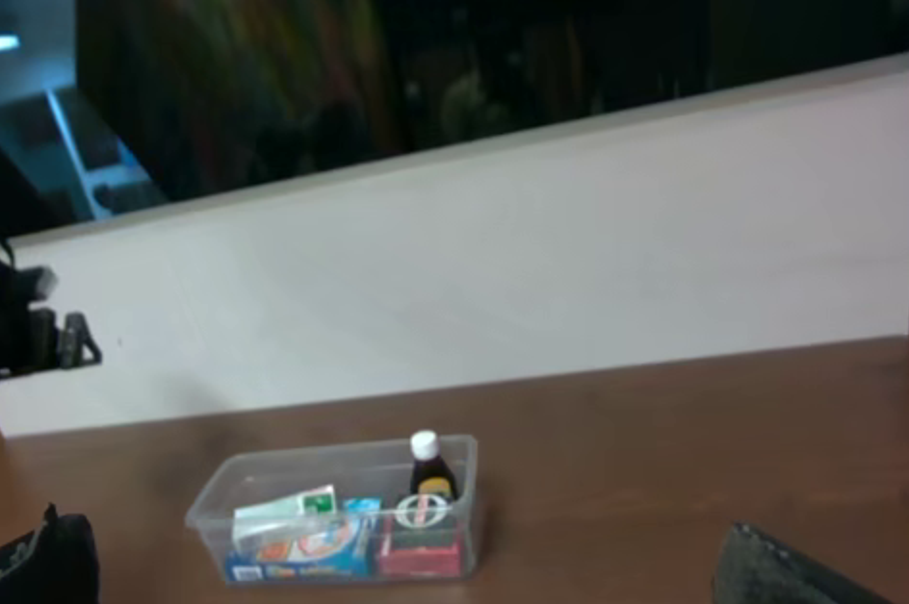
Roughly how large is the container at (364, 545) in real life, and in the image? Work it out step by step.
Physical size ~ 32.2 cm
Edge pixels: (185, 522), (478, 506)
Size in the image = sqrt((478 - 185)**2 + (522 - 506)**2) = 293 px
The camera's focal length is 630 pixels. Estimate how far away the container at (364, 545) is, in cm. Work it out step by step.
Distance = focal length * physical size / size in the image = 630 * 32.2 / 293 = 69.2 cm
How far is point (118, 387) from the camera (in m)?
1.18
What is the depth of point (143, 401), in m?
1.18
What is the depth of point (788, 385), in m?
0.84
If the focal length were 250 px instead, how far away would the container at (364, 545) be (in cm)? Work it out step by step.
Distance = focal length * physical size / size in the image = 250 * 32.2 / 293 = 27.5 cm
